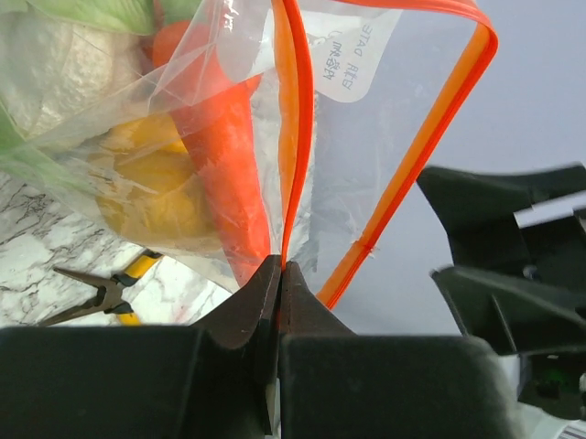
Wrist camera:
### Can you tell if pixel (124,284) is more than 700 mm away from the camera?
No.

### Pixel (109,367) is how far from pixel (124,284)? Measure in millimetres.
329 mm.

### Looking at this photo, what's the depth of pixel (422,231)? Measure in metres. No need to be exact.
0.75 m.

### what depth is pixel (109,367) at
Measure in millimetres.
31 mm.

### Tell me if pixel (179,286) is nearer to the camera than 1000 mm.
Yes.

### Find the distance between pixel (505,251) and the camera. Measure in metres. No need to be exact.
0.26 m.

